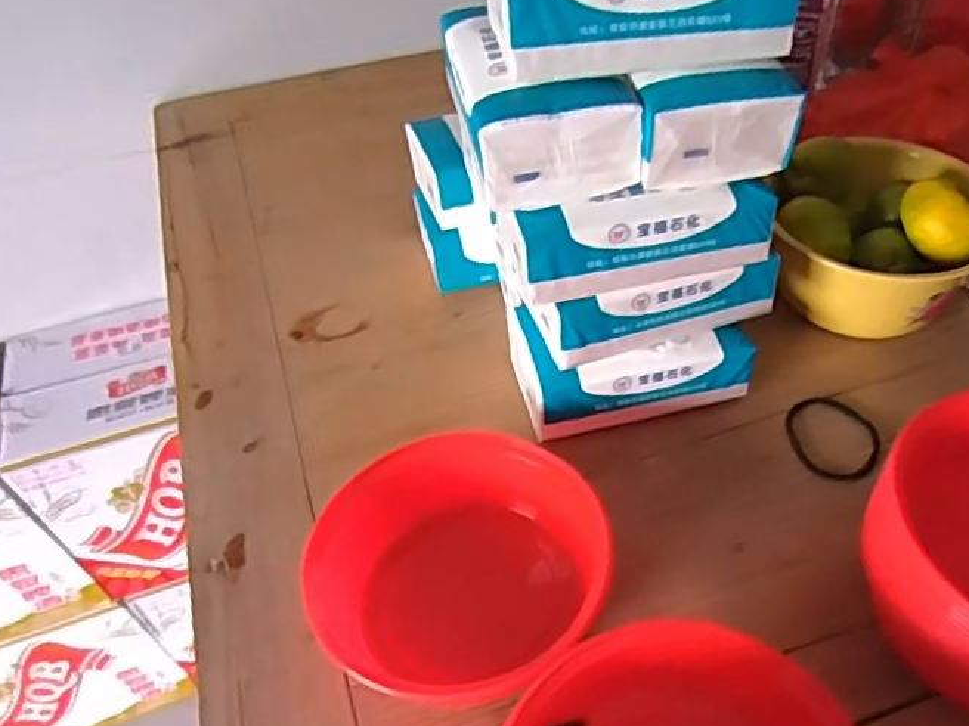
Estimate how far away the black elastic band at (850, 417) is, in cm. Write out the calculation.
Edges: (786, 438), (882, 438)
Actual size ≈ 6.8 cm
Size in the image = 882 − 786 = 96 px
Focal length ≈ 830 px
Depth = focal length × actual size ÷ size in the image = 830 × 6.8 ÷ 96 = 58.8 cm
